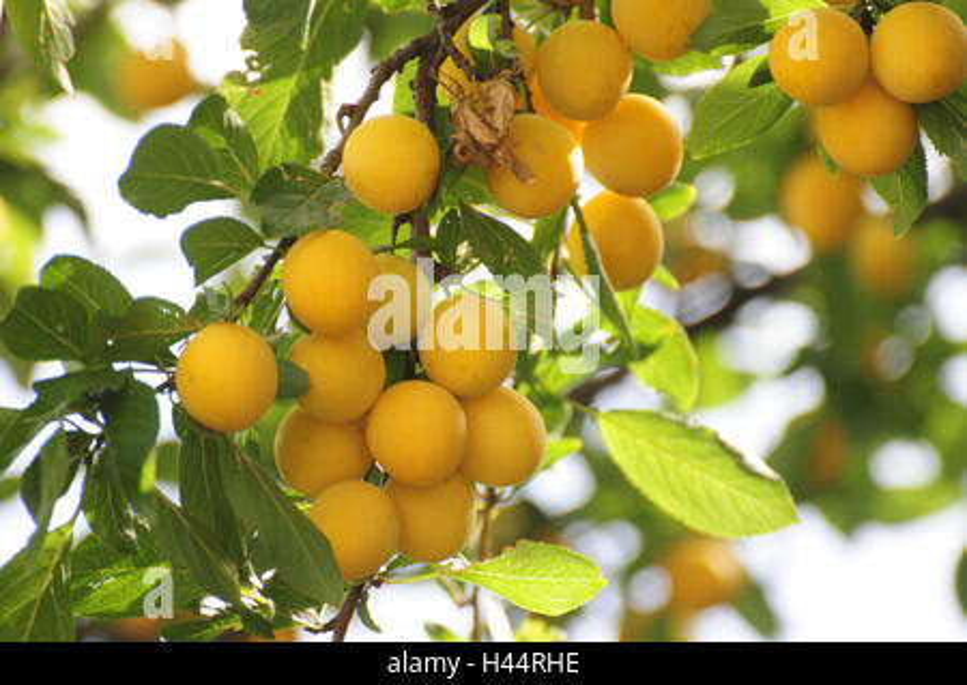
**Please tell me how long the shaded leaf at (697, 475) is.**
At full length, the shaded leaf at (697, 475) measures close to 6.4 centimetres.

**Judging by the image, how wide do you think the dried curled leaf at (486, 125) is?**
From the image, the width of the dried curled leaf at (486, 125) is estimated at 2.1 centimetres.

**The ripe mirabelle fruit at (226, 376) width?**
The ripe mirabelle fruit at (226, 376) has a width of 2.4 centimetres.

